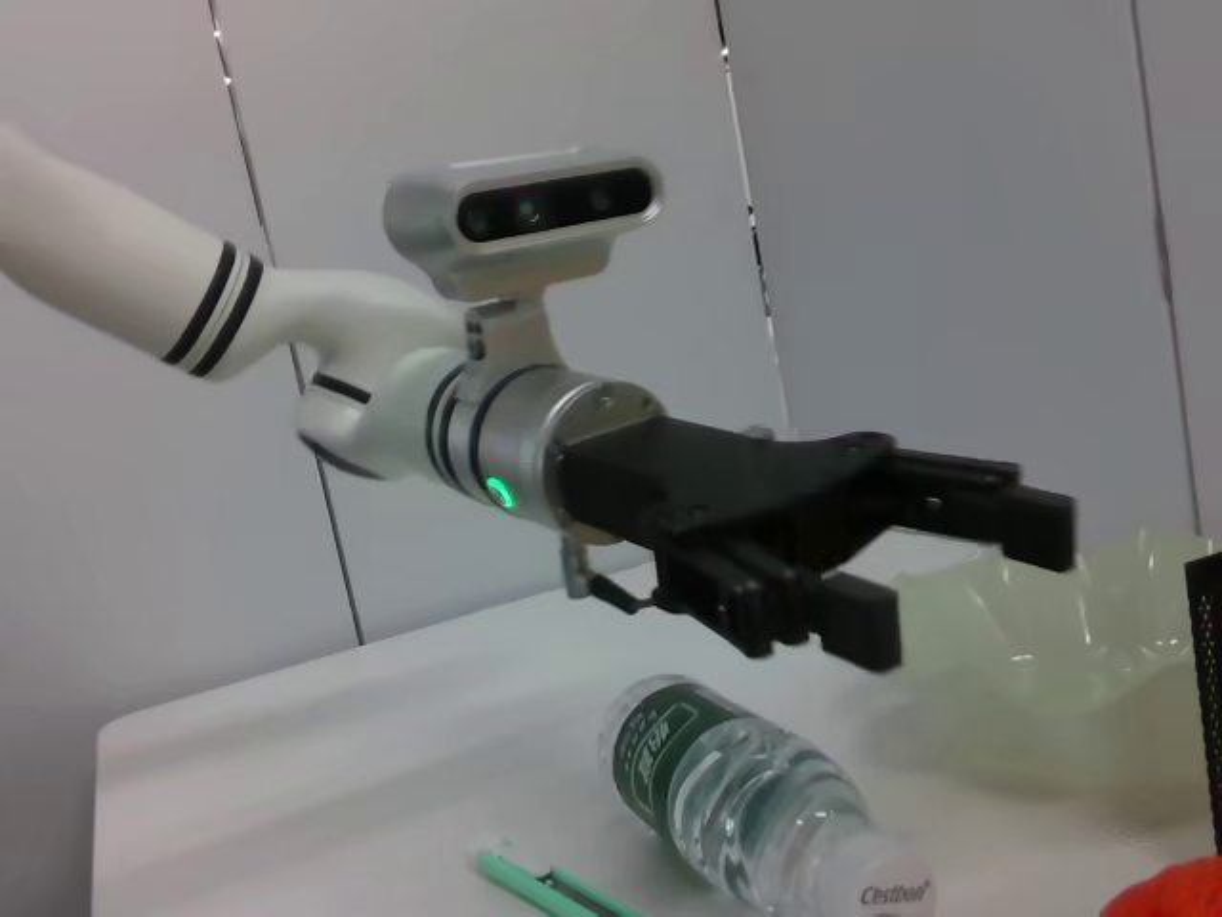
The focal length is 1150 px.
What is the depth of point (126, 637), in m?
0.84
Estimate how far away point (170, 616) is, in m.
0.85
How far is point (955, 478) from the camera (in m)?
0.34
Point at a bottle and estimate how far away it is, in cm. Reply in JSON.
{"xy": [764, 805], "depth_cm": 38.7}
